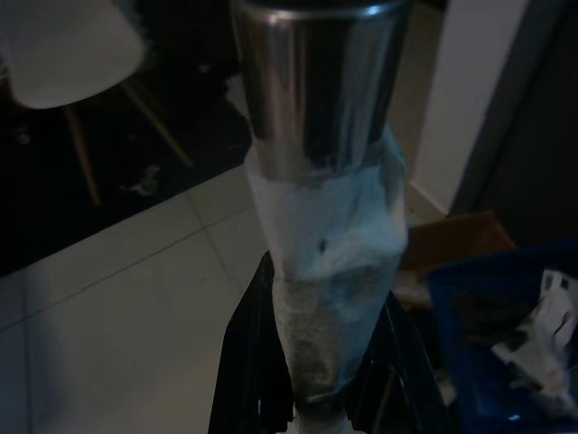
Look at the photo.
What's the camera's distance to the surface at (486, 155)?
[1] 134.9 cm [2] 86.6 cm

2

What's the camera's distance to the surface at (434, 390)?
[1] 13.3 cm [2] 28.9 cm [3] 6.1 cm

3

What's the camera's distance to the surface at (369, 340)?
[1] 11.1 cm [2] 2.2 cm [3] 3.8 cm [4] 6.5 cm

4

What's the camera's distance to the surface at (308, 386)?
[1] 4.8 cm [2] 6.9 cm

2

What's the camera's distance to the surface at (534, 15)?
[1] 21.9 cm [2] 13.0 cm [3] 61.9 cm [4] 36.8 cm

3

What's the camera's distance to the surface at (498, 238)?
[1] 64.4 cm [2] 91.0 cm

2

